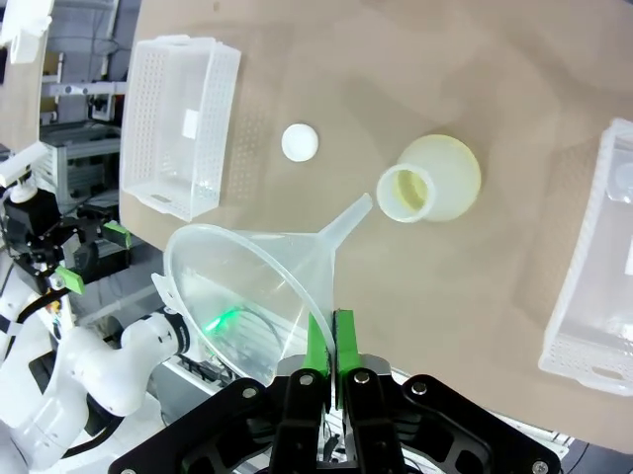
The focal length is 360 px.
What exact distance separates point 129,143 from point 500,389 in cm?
75.4

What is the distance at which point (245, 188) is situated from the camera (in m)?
0.568

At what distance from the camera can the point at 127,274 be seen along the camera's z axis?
96.00 inches

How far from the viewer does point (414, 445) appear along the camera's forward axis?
0.103 meters

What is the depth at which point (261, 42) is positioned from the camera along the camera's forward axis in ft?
1.597

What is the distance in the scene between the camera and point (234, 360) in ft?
0.594

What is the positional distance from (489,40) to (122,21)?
2585mm

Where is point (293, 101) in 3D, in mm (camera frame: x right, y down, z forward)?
(-37, -203, 488)

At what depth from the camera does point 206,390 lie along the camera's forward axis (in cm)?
91.7

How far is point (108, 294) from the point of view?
2.687m

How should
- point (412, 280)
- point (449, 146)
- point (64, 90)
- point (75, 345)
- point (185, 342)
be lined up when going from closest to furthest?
point (449, 146) → point (412, 280) → point (75, 345) → point (185, 342) → point (64, 90)

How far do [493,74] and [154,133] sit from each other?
59.2cm

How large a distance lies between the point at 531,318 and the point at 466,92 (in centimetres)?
29.7

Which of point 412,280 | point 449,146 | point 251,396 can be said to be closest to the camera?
point 251,396

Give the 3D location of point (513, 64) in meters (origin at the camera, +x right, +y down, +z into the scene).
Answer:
(0.228, -0.209, 0.341)

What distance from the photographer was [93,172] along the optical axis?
1.939 metres

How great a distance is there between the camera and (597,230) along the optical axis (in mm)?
339

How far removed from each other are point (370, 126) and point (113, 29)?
8.408ft

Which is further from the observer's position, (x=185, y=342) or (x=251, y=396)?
(x=185, y=342)

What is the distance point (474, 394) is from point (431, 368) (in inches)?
3.09

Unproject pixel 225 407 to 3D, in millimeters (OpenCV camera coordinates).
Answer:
(-28, 49, 96)

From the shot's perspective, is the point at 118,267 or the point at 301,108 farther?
the point at 118,267

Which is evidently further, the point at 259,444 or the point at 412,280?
the point at 412,280
